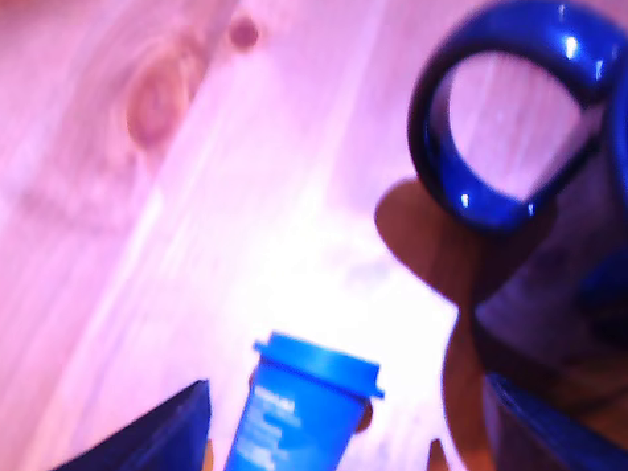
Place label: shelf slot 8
How much distance separates the camera from point [111, 85]? A rough figure will do.
About 210 millimetres.

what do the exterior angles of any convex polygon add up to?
They add up to 360 degrees, taking one at each vertex.

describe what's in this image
A small blue tapered, cup-shaped object with white print sits between two gripper fingers on a wooden surface, with a shiny dark blue mug-like object with a looped handle at the right.

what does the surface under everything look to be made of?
It looks like wood, with visible grain and knots.

Need depth of the spot @ [291, 443] from the camera. A rough figure will do.
About 138 millimetres.

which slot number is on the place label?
slot 8

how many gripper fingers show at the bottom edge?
two

